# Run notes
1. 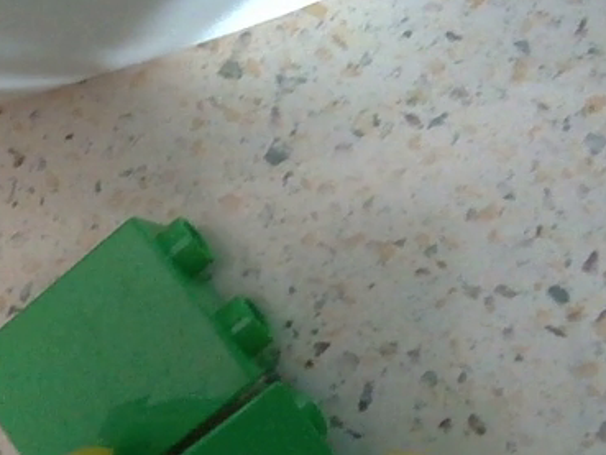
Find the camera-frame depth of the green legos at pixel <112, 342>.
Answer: Around 9.6 cm.
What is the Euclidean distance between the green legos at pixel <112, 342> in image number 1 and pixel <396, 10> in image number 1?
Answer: Around 7.2 cm.
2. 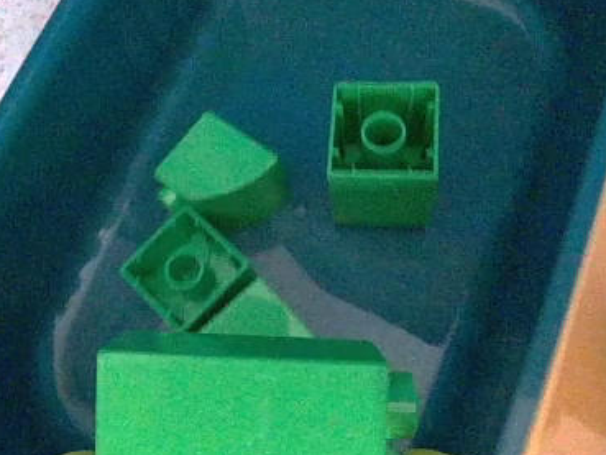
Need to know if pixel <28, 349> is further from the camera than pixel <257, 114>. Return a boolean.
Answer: False
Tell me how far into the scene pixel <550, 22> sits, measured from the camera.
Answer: Around 24.3 cm.
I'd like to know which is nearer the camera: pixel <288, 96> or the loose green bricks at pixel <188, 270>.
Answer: The loose green bricks at pixel <188, 270>.
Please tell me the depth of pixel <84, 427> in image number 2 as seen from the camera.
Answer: Around 21.1 cm.
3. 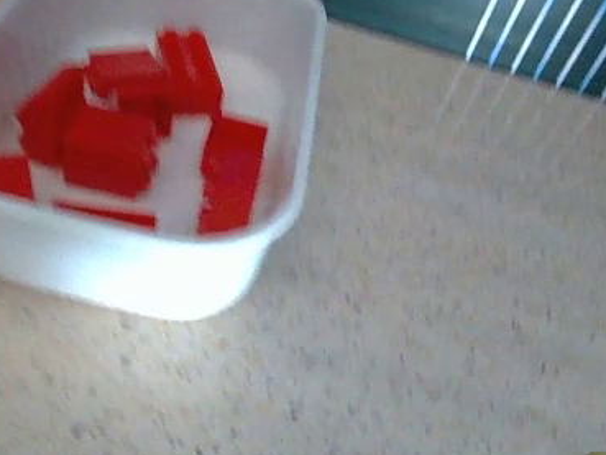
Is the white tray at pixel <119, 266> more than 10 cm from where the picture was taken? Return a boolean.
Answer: True
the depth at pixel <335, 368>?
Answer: Around 28.9 cm.
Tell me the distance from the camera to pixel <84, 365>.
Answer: Around 25.9 cm.
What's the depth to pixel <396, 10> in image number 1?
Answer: Around 11.1 cm.
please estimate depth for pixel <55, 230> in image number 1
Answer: Around 11.4 cm.
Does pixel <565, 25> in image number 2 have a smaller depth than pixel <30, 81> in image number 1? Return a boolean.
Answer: False
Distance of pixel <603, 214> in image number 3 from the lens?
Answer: Around 42.0 cm.
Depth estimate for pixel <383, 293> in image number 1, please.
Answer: Around 10.8 cm.
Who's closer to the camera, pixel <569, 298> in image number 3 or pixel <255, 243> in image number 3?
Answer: Pixel <255, 243> in image number 3.
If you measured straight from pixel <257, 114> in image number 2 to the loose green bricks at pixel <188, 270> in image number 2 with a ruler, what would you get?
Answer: Around 7.2 cm.
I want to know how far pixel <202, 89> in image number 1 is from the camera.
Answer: Around 11.3 cm.
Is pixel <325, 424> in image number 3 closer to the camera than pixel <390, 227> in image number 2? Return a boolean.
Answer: False
